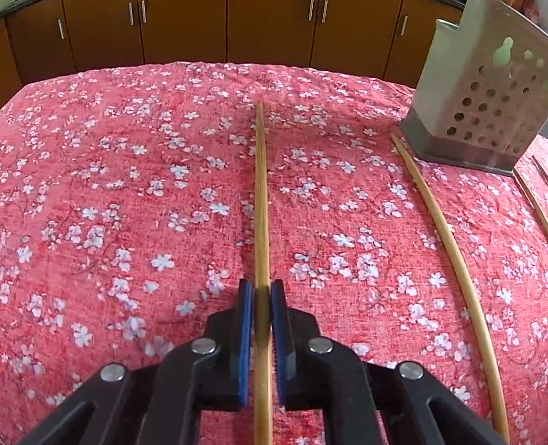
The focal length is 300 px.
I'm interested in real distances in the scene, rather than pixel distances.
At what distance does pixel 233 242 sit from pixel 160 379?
0.091 meters

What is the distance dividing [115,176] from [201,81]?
0.142 meters

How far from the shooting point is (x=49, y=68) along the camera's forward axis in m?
1.000

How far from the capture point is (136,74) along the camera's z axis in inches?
10.22

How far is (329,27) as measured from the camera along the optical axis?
41.40 inches

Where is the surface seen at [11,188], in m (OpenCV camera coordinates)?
(-0.193, -0.025, 0.152)

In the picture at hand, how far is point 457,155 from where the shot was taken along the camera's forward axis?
0.683 ft

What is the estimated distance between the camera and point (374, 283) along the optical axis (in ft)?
0.459

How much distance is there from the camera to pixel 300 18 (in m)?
1.023

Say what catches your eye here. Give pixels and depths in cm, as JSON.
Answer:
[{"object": "chopsticks", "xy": [261, 203], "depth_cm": 16.2}, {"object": "perforated holder", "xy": [496, 98], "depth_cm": 15.9}, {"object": "red floral cloth", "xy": [70, 203], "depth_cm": 15.0}]

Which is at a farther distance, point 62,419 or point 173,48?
point 173,48

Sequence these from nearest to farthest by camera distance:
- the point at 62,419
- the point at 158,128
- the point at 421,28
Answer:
the point at 62,419
the point at 158,128
the point at 421,28

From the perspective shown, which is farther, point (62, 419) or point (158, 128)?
point (158, 128)

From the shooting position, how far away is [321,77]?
277 mm

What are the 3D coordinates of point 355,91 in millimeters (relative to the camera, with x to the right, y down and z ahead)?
(83, -131, 267)

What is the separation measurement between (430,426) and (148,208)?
0.160 m

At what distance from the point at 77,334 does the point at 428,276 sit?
18.0 cm

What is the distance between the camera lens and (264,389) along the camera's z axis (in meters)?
0.102
